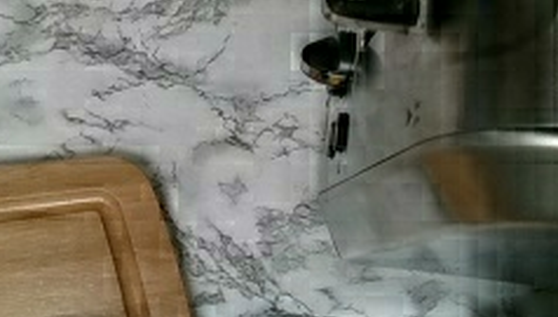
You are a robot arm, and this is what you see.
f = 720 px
The distance from the camera to point (488, 297) is 0.348m.
In the real scene, point (193, 179) and point (488, 297) are separated by 0.149m, point to point.
The depth of point (256, 5) is 0.356m.
